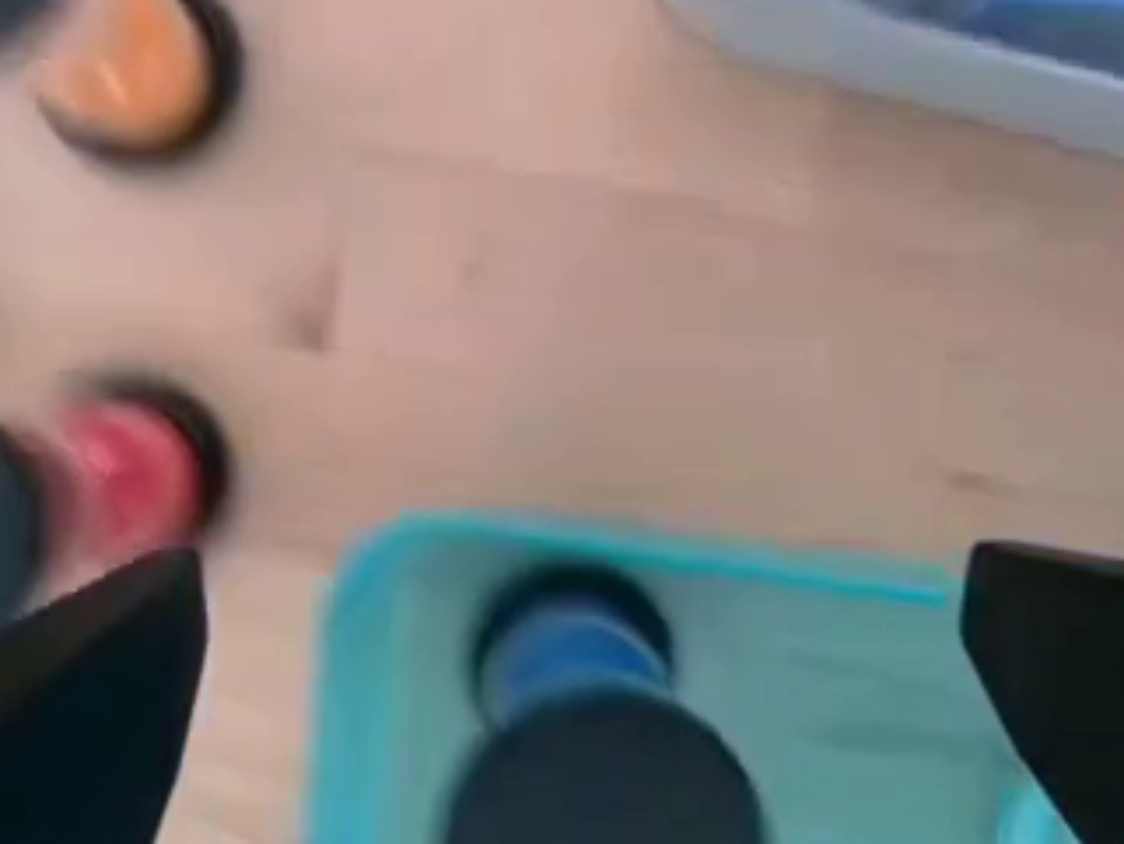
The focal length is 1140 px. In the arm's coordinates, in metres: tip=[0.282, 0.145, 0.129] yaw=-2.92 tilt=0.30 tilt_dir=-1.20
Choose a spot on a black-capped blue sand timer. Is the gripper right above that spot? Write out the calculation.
Black-capped blue sand timer: at (583, 796)
Spot straight below the gripper: (572, 451)
Gap right in the picture ≈ 0.000 m
Gap up in the picture ≈ -0.038 m
Picture right, in the arm's axes = (cos(yaw), sin(yaw)) = (cos(-2.92), sin(-2.92)) = (-0.976, -0.220)
Picture up, in the arm's axes = (-sin(yaw), cos(yaw)) = (0.220, -0.976)
Move = gap right × picture right + gap up × picture up = 0.000 × (-0.976, -0.220) + (-0.038) × (0.220, -0.976) = (-0.008, 0.037) m
New position = tip + move = (0.282, 0.145) + (-0.008, 0.037) = (0.274, 0.182) m
Length of the move = √((-0.008)² + 0.037²) = 0.038 m
Lined up (within 0.02 m)? 0.038 ≥ 0.02, so no
